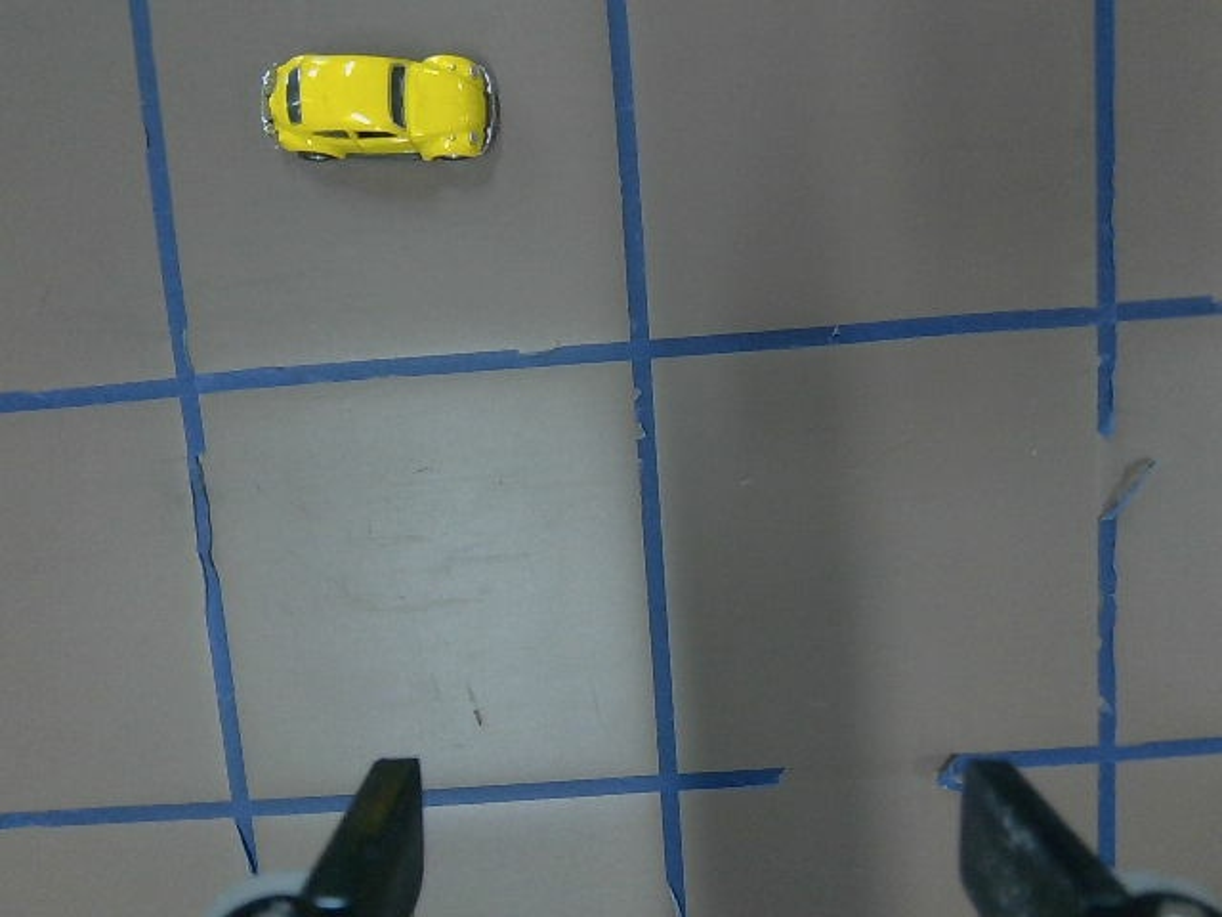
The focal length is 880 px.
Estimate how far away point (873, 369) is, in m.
0.464
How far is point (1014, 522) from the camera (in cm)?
47.4
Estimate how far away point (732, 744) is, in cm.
49.1
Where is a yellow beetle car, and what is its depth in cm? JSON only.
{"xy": [379, 106], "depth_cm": 42.2}
